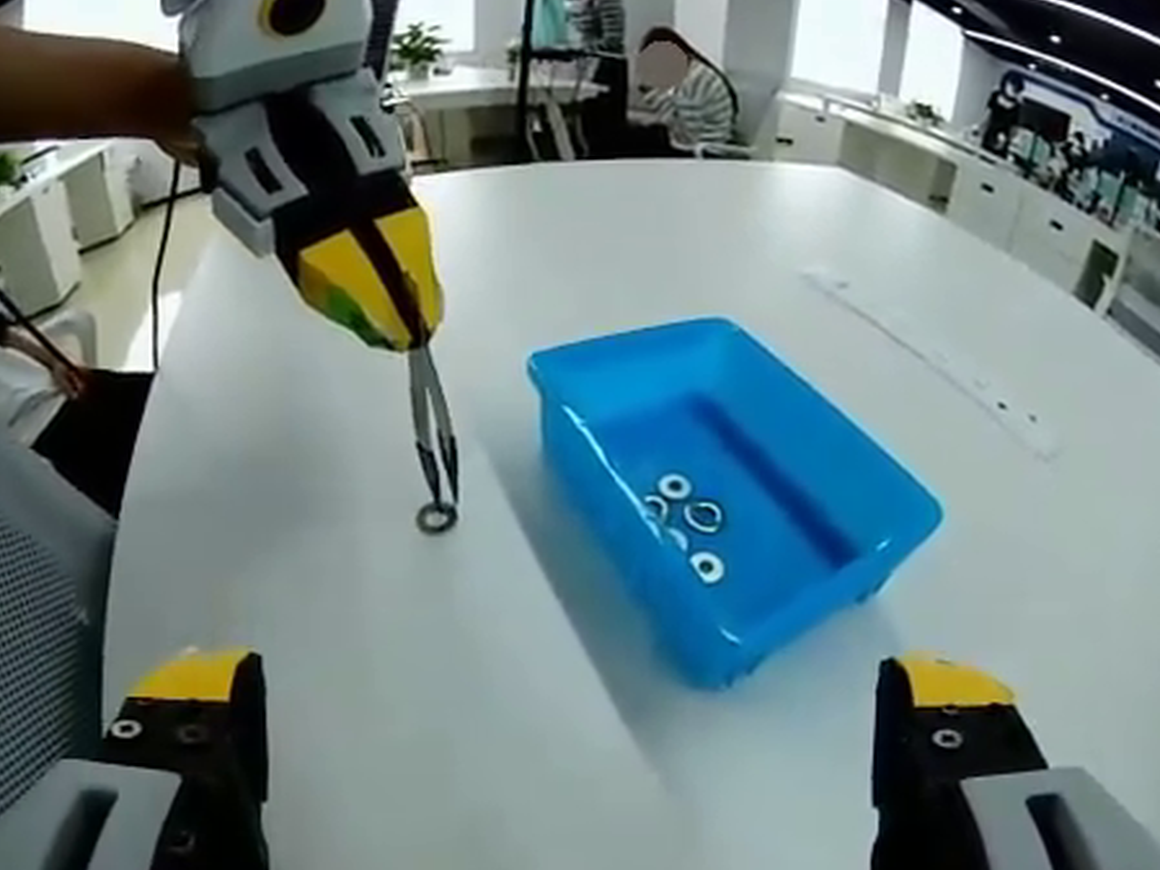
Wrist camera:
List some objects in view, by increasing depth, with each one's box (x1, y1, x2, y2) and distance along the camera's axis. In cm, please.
metal washer: [416, 501, 460, 534]; 24.5 cm
blue plastic tray: [527, 320, 943, 689]; 24.8 cm
metal washer: [682, 498, 723, 534]; 25.0 cm
white power strip: [803, 268, 1059, 460]; 36.0 cm
white cabinet: [946, 163, 1020, 250]; 180.2 cm
green potted plant: [393, 23, 447, 80]; 243.7 cm
white cabinet: [775, 101, 845, 165]; 283.4 cm

